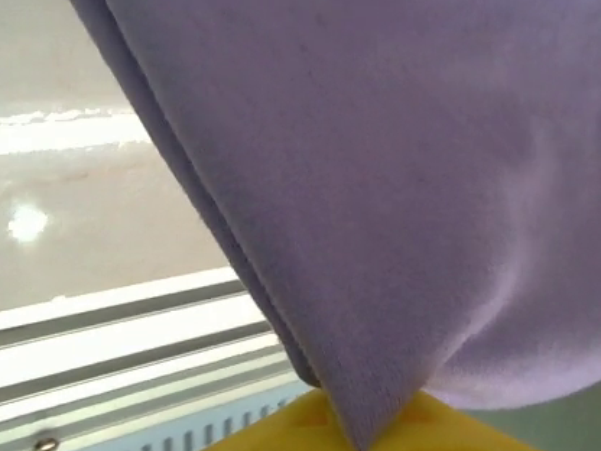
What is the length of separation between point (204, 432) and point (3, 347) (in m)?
0.120

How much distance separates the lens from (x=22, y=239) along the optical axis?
0.223 m

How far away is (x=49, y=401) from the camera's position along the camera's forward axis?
0.877ft

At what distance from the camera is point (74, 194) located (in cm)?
22.3

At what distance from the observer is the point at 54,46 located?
0.193m

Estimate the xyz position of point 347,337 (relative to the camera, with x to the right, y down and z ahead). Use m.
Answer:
(0.007, 0.017, 0.086)

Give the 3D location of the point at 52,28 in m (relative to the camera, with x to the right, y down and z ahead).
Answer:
(-0.080, -0.064, 0.190)

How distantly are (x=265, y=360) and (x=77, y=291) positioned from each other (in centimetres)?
11.1

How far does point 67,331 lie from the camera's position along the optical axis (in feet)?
0.831

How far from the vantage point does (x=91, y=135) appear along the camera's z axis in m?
0.213

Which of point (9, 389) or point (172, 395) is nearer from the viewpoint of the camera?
point (9, 389)

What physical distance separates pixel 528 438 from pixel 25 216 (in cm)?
50.0

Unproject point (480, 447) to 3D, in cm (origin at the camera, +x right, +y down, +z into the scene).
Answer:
(2.2, 2.8, 6.9)

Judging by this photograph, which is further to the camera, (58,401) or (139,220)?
(58,401)

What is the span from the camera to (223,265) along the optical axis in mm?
271

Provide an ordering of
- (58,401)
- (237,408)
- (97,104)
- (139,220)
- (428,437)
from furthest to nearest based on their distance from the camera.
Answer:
(237,408) > (58,401) > (139,220) > (97,104) > (428,437)

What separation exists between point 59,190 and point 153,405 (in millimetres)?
130

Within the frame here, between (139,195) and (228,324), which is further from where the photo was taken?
(228,324)

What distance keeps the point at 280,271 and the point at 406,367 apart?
25 mm

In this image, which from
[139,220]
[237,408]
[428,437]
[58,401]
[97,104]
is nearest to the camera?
[428,437]

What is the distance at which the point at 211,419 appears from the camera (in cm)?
31.9

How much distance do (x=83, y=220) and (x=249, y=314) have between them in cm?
9.9

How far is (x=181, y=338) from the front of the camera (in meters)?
0.283
